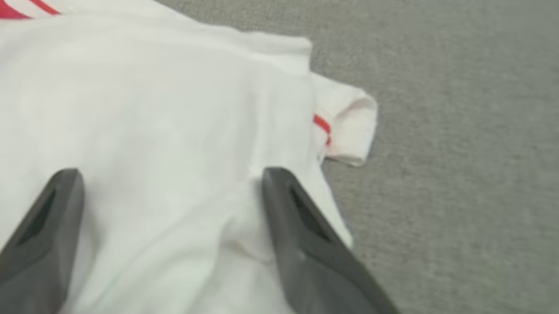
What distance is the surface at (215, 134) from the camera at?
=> 115 millimeters
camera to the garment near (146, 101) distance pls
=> 115 millimeters
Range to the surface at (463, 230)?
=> 135 millimeters
